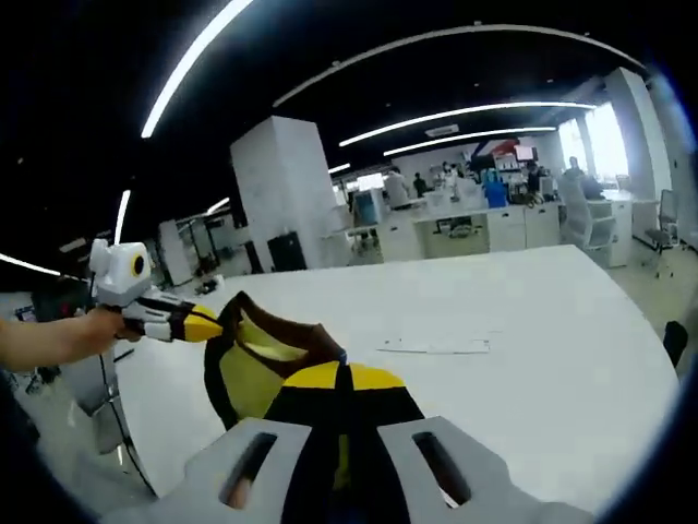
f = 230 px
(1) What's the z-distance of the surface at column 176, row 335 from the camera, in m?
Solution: Approx. 0.20 metres
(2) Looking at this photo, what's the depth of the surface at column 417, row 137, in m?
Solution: Approx. 5.15 metres
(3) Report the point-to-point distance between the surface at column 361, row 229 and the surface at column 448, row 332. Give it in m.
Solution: Approx. 2.08 metres
